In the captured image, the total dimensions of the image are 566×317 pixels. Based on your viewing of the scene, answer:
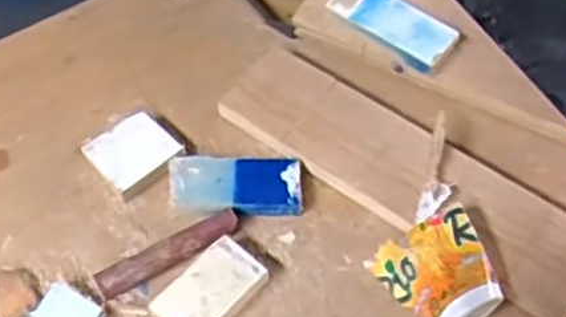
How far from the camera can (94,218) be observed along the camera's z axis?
0.538m

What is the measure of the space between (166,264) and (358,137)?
0.522ft

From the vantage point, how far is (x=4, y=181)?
55.6 cm

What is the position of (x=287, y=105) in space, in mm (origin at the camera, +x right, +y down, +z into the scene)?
(3, -38, 563)

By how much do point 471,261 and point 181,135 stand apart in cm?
22.7

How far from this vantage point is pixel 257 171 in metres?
0.537

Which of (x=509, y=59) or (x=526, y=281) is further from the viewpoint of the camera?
(x=509, y=59)

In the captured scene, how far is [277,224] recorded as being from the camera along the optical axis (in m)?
0.531

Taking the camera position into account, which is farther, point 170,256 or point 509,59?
point 509,59

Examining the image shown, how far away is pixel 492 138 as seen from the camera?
1.855 ft

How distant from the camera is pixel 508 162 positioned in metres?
0.562

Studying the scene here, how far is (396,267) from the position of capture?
0.489 meters

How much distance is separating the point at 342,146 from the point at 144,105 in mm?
155

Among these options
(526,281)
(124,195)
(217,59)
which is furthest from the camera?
(217,59)

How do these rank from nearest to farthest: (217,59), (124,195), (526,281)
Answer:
(526,281)
(124,195)
(217,59)

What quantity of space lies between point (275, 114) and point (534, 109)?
0.601ft

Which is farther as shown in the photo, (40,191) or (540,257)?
(40,191)

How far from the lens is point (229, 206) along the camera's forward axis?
52.4 cm

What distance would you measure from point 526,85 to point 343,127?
0.133 meters

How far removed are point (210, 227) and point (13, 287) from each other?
130mm

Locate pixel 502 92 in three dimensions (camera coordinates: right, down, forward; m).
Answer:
(0.158, -0.048, 0.564)

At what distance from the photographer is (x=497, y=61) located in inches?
22.24

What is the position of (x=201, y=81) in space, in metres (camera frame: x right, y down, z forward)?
(-0.062, -0.059, 0.599)
